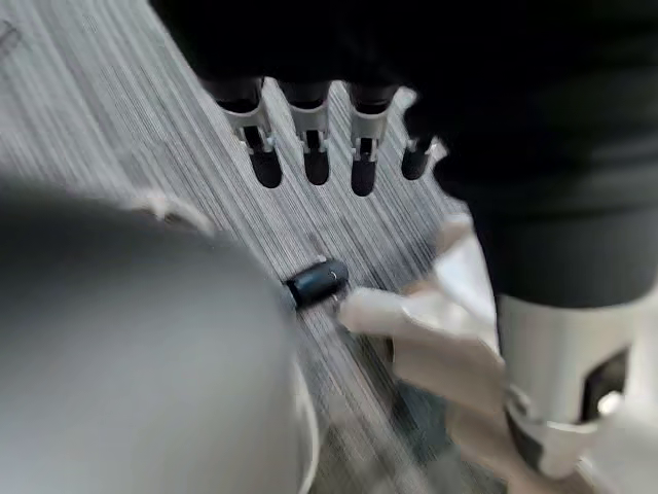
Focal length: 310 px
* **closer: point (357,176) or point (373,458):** Point (357,176).
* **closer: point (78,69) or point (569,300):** Point (569,300).
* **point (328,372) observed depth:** 61.1 cm.
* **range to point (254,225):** 60.6 cm.
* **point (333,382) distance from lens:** 61.1 cm.
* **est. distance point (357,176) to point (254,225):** 46.3 cm.
